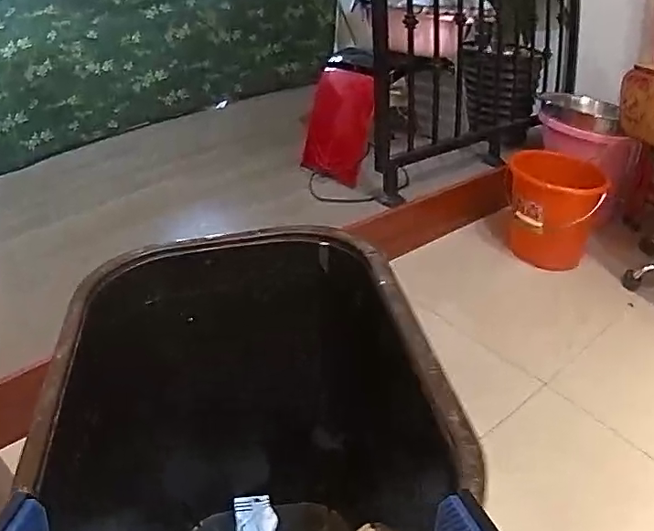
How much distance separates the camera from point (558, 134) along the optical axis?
1.620 m

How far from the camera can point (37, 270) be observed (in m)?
1.300

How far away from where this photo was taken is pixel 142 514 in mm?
404

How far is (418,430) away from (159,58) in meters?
2.290

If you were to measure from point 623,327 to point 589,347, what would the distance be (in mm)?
149

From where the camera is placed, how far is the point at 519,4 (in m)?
1.781

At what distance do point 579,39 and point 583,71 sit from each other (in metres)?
0.123

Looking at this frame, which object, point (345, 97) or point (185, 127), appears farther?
point (185, 127)

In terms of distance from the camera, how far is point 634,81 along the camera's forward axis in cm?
120.6

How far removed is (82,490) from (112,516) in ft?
0.221

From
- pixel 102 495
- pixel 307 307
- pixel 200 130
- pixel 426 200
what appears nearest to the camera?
pixel 102 495

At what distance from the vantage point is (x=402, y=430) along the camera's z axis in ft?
1.042

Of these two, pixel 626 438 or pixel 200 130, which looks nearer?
pixel 626 438

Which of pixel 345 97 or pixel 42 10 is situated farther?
pixel 42 10

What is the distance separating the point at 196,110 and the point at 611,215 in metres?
1.751

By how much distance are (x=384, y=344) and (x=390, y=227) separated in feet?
3.854

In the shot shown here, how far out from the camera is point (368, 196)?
156.7cm

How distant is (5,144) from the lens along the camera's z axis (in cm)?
194.1

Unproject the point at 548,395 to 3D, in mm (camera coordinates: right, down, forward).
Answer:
(464, 250, 1081)

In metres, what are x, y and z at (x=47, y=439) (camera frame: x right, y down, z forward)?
(-0.133, 0.081, 0.235)

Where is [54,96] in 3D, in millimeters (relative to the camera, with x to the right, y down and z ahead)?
(-1050, -714, 1994)

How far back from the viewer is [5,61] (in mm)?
1826

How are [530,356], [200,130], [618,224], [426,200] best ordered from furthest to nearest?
[200,130] → [618,224] → [426,200] → [530,356]
